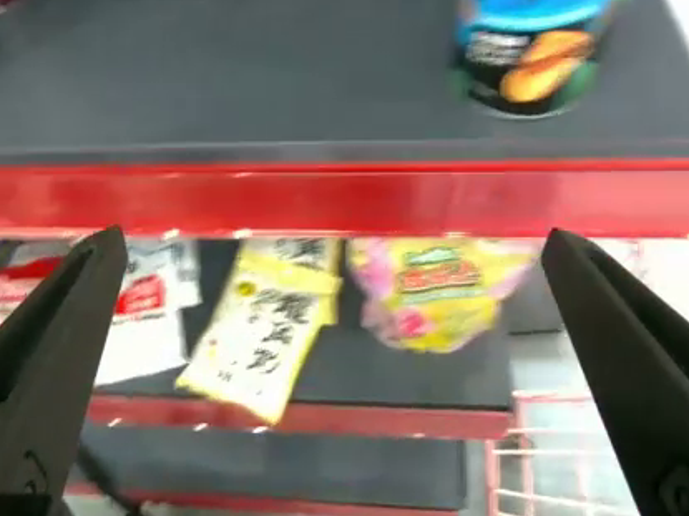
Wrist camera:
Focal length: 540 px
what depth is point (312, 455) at Roughly 39.8 in from the viewpoint.
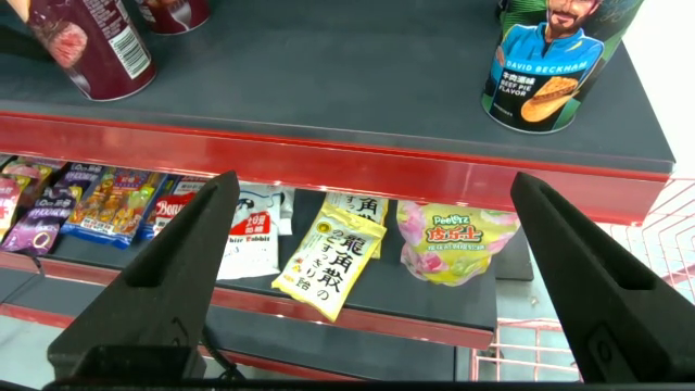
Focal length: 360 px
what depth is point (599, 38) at Roughly 7.5 in from the viewpoint.
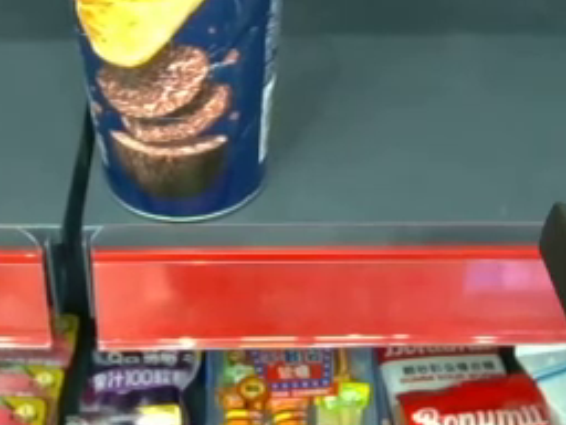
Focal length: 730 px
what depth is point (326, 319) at Roughly 10.9 in from the viewpoint.
